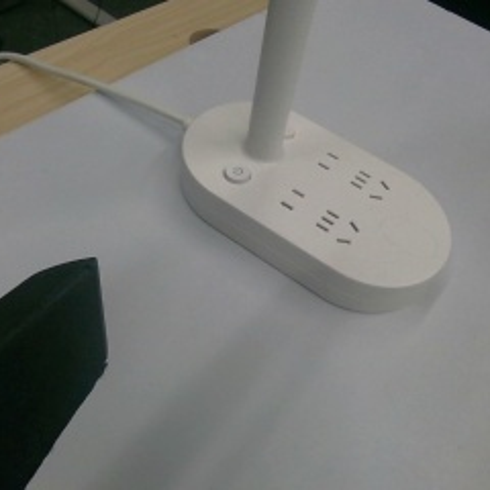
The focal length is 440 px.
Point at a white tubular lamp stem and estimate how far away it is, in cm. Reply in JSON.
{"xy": [262, 121], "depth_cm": 25.4}
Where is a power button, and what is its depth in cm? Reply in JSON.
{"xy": [237, 174], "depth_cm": 26.3}
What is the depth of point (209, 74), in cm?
37.0
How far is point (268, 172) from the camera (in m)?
0.270
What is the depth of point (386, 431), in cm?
22.3
